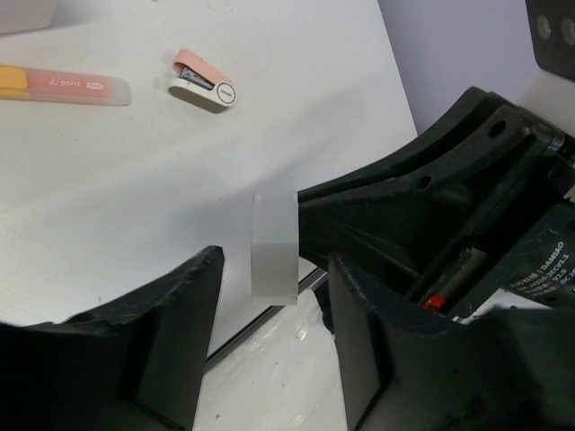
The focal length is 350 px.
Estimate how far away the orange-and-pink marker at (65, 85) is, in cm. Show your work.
Actual size ≈ 2.3 cm
Endpoints: (64, 101), (66, 72)
Apparent size = √((66 - 64)² + (101 - 72)²) = 29 px
Depth = focal length · actual size / apparent size = 350 · 2.3 / 29 = 27.8 cm
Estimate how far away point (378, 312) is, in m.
0.08
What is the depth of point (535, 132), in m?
0.12
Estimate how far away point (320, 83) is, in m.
0.47
